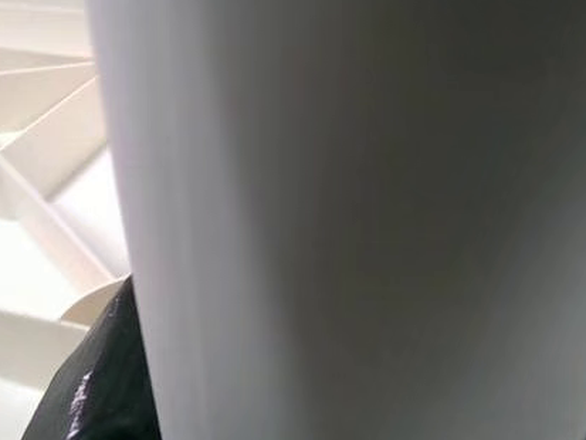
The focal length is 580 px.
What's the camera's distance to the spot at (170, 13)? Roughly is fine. Approximately 5 cm.
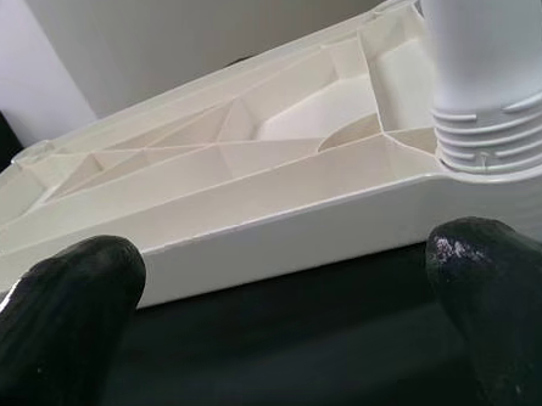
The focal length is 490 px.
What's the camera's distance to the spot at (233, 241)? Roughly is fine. Approximately 22 cm.
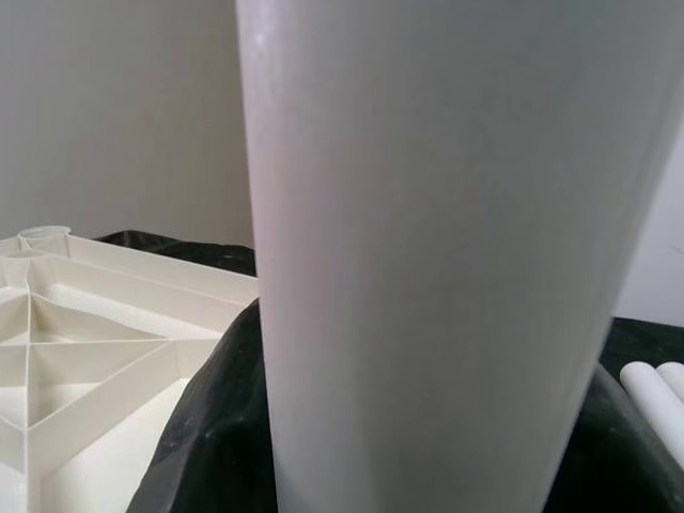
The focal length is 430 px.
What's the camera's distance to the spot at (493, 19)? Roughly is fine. Approximately 4 cm.
